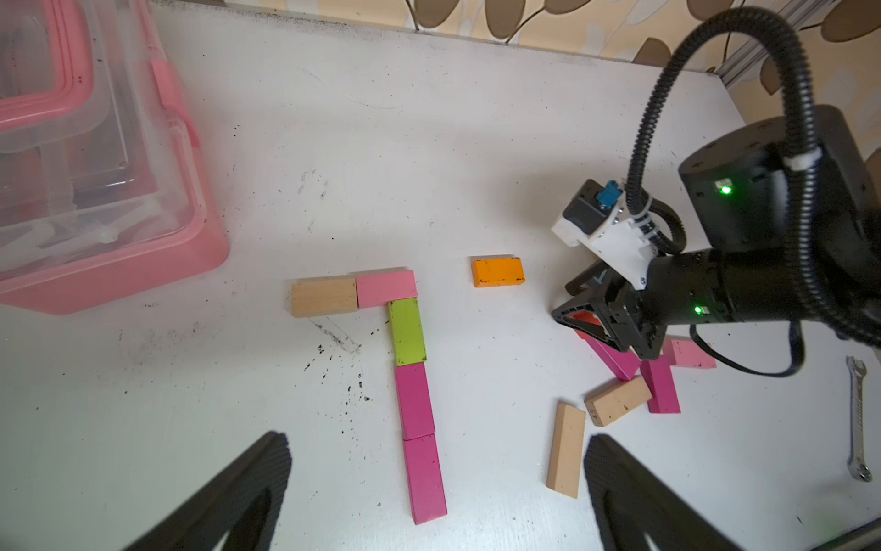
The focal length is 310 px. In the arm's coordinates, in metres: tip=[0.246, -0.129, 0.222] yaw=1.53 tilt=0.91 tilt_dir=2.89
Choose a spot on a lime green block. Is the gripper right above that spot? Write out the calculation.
Lime green block: pixel (402, 308)
Where the gripper would land: (382, 429)
Error right in the image ≈ 0.011 m
Error up in the image ≈ 0.103 m
Image right, in the arm's axes = (cos(yaw), sin(yaw)) = (cos(1.53), sin(1.53)) = (0.041, 0.999)
Image up, in the arm's axes = (-sin(yaw), cos(yaw)) = (-0.999, 0.041)
Move = error right × image right + error up × image up = 0.011 × (0.041, 0.999) + 0.103 × (-0.999, 0.041) = (-0.102, 0.015) m
New position = tip + move = (0.246, -0.129) + (-0.102, 0.015) = (0.144, -0.114) m
Distance to move = √((-0.102)² + 0.015²) = 0.103 m
Lined up (within 0.02 m)? 0.103 ≥ 0.02, so no
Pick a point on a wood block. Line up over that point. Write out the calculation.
Wood block: pixel (567, 448)
Where the gripper would land: (382, 429)
Error right in the image ≈ 0.177 m
Error up in the image ≈ -0.018 m
Image right, in the arm's axes = (cos(yaw), sin(yaw)) = (cos(1.53), sin(1.53)) = (0.041, 0.999)
Image up, in the arm's axes = (-sin(yaw), cos(yaw)) = (-0.999, 0.041)
Move = error right × image right + error up × image up = 0.177 × (0.041, 0.999) + (-0.018) × (-0.999, 0.041) = (0.025, 0.176) m
New position = tip + move = (0.246, -0.129) + (0.025, 0.176) = (0.271, 0.047) m
Distance to move = √(0.025² + 0.176²) = 0.178 m
Lined up before the move (within 0.02 m)? 0.178 ≥ 0.02, so no
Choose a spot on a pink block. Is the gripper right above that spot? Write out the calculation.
Pink block: pixel (420, 448)
Where the gripper would land: (382, 429)
Error right in the image ≈ 0.033 m
Error up in the image ≈ -0.015 m
Image right, in the arm's axes = (cos(yaw), sin(yaw)) = (cos(1.53), sin(1.53)) = (0.041, 0.999)
Image up, in the arm's axes = (-sin(yaw), cos(yaw)) = (-0.999, 0.041)
Move = error right × image right + error up × image up = 0.033 × (0.041, 0.999) + (-0.015) × (-0.999, 0.041) = (0.016, 0.032) m
New position = tip + move = (0.246, -0.129) + (0.016, 0.032) = (0.262, -0.097) m
Distance to move = √(0.016² + 0.032²) = 0.036 m
Lined up (within 0.02 m)? 0.036 ≥ 0.02, so no
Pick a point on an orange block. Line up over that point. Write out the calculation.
Orange block: pixel (497, 272)
Where the gripper would land: (382, 429)
Error right in the image ≈ 0.116 m
Error up in the image ≈ 0.149 m
Image right, in the arm's axes = (cos(yaw), sin(yaw)) = (cos(1.53), sin(1.53)) = (0.041, 0.999)
Image up, in the arm's axes = (-sin(yaw), cos(yaw)) = (-0.999, 0.041)
Move = error right × image right + error up × image up = 0.116 × (0.041, 0.999) + 0.149 × (-0.999, 0.041) = (-0.144, 0.122) m
New position = tip + move = (0.246, -0.129) + (-0.144, 0.122) = (0.102, -0.007) m
Distance to move = √((-0.144)² + 0.122²) = 0.189 m
Lined up before the move (within 0.02 m)? 0.189 ≥ 0.02, so no
